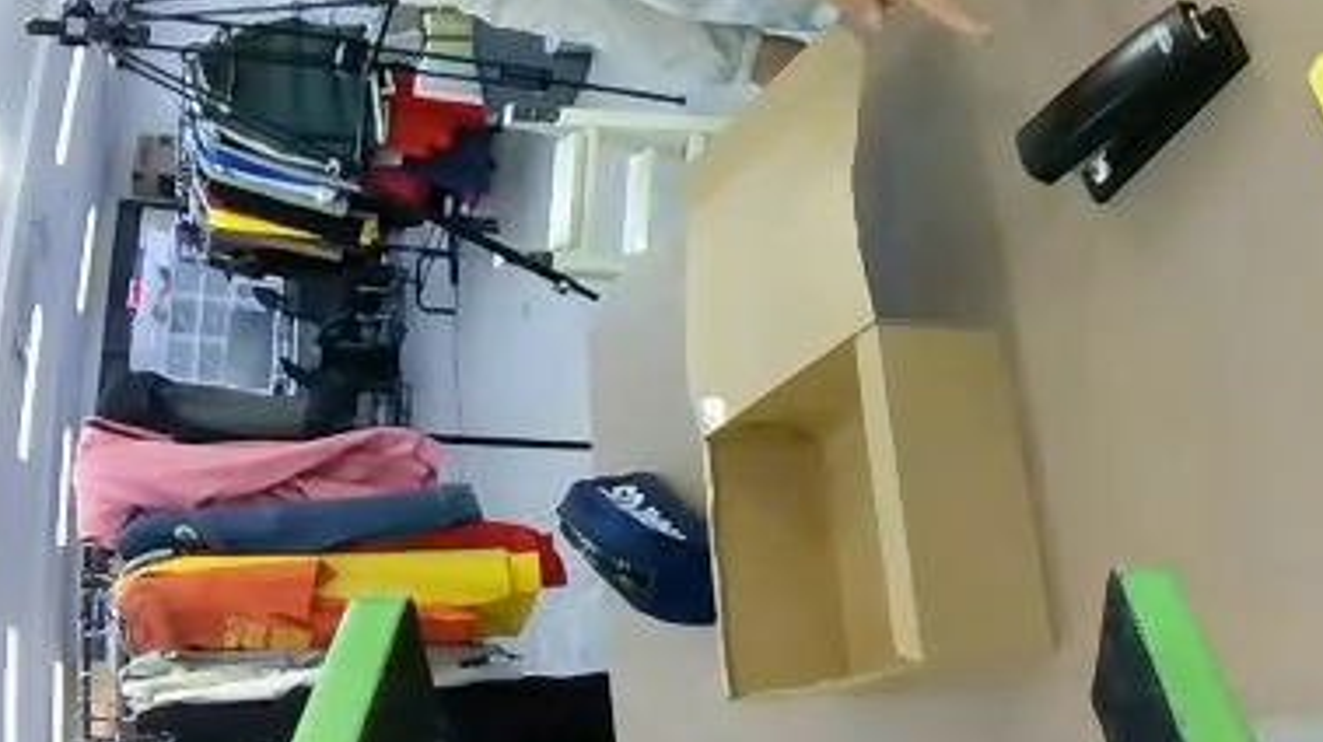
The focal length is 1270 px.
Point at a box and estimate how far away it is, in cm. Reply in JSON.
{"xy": [792, 379], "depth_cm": 76.5}
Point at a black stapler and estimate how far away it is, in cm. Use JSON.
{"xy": [1128, 106], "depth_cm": 56.8}
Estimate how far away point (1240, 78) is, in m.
0.55
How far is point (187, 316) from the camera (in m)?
6.12
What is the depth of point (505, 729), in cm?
215.3
